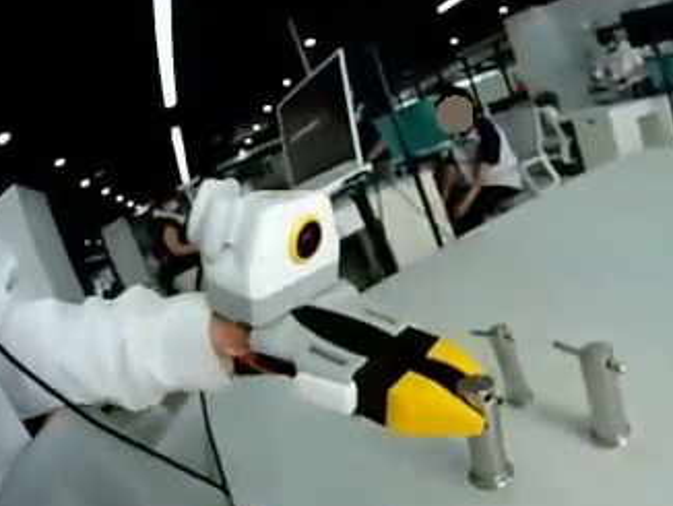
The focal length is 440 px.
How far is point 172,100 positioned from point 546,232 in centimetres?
473.9

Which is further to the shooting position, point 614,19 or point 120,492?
point 614,19

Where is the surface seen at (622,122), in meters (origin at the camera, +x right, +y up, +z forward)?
(2.166, 1.158, 2.887)

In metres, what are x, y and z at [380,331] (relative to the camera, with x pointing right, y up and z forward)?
(0.025, -0.045, 0.251)

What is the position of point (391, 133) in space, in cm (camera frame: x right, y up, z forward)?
(23.7, 58.2, 207.9)

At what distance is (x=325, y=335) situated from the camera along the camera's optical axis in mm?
270

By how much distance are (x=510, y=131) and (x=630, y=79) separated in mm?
1965

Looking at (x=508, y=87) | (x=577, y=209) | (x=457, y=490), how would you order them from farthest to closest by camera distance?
(x=508, y=87), (x=577, y=209), (x=457, y=490)

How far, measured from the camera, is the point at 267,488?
328 mm

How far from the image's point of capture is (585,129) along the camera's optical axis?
310.0cm

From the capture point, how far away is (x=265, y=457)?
1.232 ft

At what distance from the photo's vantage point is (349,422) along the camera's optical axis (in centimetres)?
36.6

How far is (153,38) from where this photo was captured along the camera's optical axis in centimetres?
327.6

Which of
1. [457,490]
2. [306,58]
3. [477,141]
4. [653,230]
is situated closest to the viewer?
[457,490]

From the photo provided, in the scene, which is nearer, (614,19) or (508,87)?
(614,19)

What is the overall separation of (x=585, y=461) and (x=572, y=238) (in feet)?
1.358

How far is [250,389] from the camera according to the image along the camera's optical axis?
54.6 centimetres

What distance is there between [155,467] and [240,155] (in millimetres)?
5227

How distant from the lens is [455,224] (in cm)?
242.8

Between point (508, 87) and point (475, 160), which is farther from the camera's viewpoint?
point (508, 87)

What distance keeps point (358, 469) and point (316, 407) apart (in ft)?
0.414

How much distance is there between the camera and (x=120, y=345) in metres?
0.280

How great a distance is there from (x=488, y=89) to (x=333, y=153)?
215.41 inches
